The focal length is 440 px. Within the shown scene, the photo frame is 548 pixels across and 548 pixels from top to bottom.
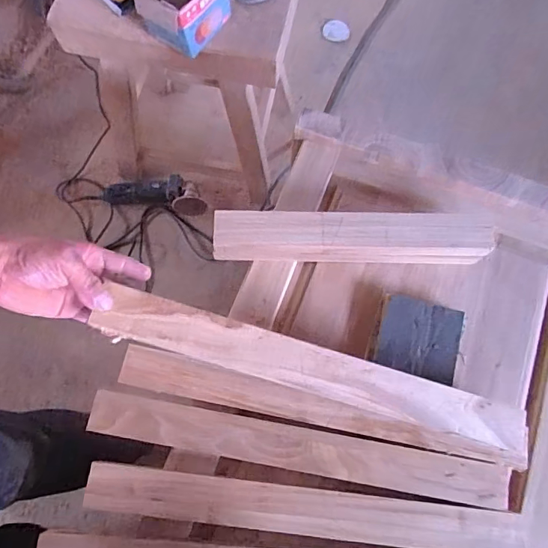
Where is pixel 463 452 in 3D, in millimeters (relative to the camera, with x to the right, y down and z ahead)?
(217, 204, 508)

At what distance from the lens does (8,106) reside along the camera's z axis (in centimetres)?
136.1

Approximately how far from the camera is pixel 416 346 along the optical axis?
55.8 cm

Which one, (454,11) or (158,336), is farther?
(454,11)

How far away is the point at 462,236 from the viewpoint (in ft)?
1.816

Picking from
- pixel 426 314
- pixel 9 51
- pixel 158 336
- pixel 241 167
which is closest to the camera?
pixel 158 336

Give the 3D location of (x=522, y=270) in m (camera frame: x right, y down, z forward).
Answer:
(0.341, -0.005, 0.609)

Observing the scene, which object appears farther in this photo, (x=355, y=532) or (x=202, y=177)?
(x=202, y=177)

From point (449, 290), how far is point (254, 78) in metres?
0.579

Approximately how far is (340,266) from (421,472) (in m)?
0.267

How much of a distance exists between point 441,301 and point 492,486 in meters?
0.224

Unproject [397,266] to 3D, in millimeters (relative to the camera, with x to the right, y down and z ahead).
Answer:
(169, -10, 604)

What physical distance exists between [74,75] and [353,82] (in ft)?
3.038

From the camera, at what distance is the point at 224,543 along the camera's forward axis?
47.9 centimetres

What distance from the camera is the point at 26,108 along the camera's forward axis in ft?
4.509

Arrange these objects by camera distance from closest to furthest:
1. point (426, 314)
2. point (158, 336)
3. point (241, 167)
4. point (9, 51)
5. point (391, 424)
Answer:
point (158, 336) → point (391, 424) → point (426, 314) → point (241, 167) → point (9, 51)

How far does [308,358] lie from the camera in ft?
1.545

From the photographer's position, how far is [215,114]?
145.0cm

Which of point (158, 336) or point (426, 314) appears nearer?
point (158, 336)

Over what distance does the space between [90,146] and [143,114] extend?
12.31 inches

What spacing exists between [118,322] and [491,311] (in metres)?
0.469

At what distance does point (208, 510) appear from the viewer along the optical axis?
1.592 ft

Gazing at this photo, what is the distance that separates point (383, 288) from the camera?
592 mm
